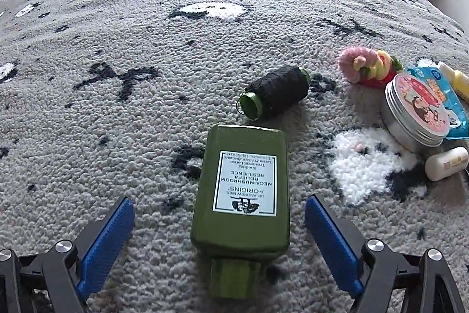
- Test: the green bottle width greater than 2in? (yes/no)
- No
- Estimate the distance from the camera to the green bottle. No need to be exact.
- About 4in from the camera.
